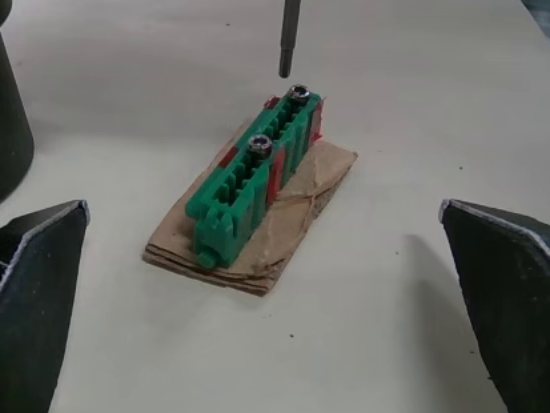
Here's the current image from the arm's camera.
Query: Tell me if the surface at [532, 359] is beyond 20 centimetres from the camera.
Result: nope
